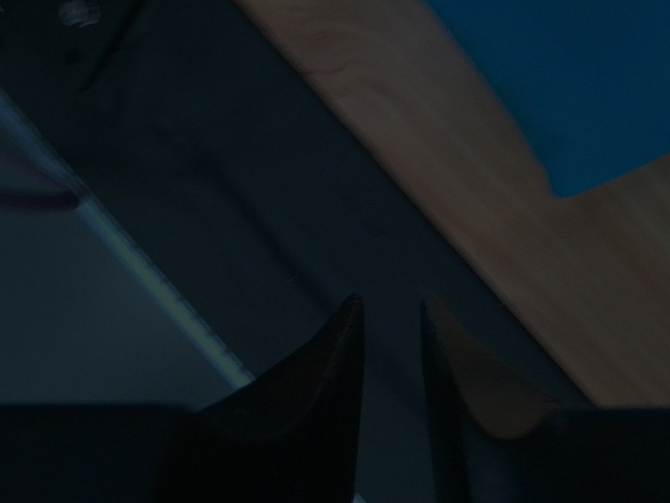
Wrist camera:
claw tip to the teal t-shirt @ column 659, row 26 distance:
11cm
